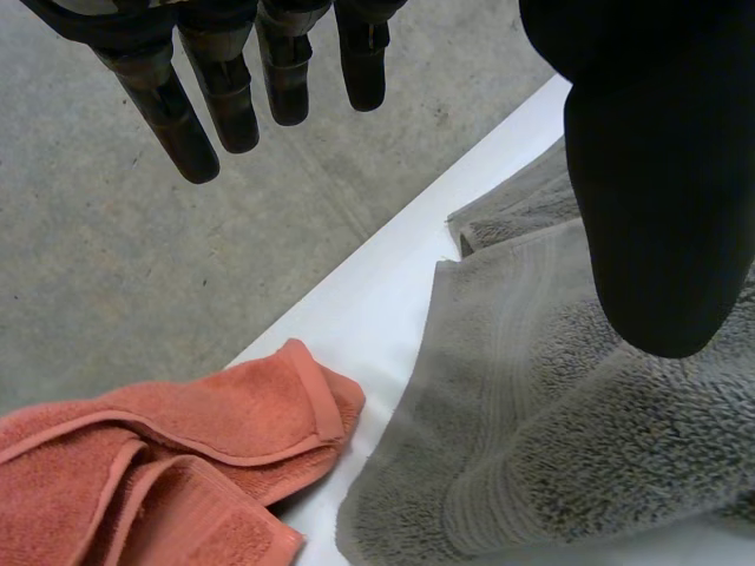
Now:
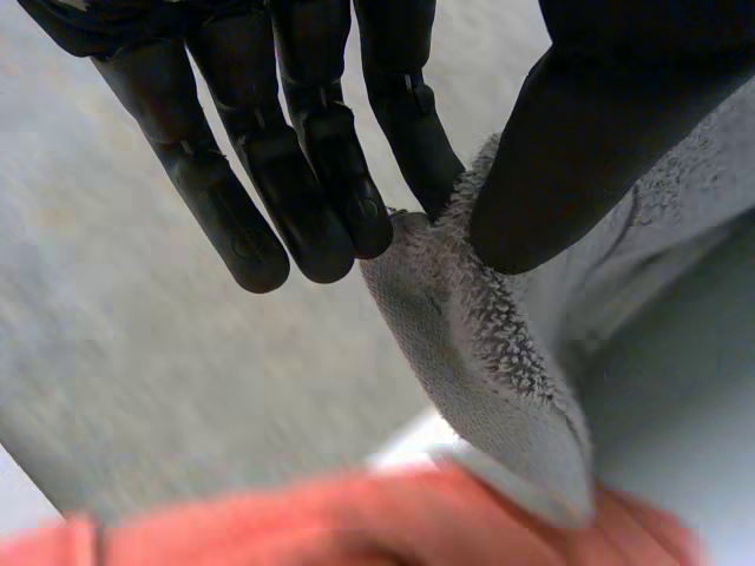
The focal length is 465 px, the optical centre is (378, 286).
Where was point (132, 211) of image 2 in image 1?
out of view
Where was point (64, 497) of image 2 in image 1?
out of view
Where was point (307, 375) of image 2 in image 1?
[134, 312]
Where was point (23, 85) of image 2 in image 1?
out of view
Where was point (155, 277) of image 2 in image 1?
out of view
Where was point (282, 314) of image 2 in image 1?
[102, 258]
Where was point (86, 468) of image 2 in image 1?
out of view
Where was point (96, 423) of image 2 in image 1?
out of view
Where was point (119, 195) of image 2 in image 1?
out of view
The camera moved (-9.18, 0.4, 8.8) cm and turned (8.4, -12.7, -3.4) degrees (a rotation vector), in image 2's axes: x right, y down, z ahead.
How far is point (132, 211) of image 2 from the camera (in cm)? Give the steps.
Match in image 1: out of view, so can't triangulate
Estimated depth ~ 48.2 cm
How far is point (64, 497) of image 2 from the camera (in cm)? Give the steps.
Match in image 1: out of view, so can't triangulate
Estimated depth ~ 47.2 cm
